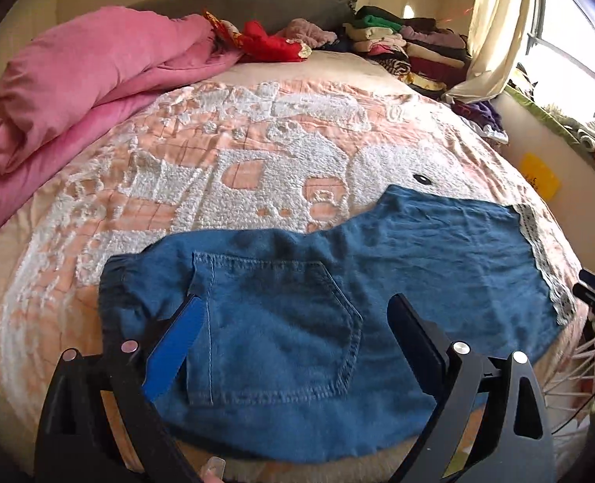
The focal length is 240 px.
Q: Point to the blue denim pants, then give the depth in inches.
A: [294, 297], 6.5 in
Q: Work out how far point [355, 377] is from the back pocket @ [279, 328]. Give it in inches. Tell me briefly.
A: Just about 2.5 in.
